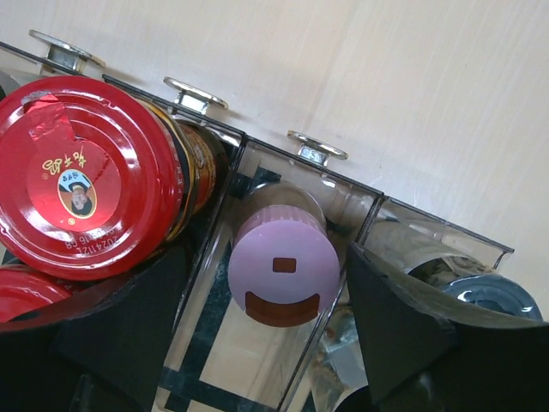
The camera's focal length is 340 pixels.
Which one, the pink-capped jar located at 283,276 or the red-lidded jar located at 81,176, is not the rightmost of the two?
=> The red-lidded jar
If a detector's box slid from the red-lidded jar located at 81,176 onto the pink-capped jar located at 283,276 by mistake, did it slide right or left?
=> Right
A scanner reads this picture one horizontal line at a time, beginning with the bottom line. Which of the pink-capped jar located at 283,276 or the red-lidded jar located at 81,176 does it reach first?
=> The pink-capped jar
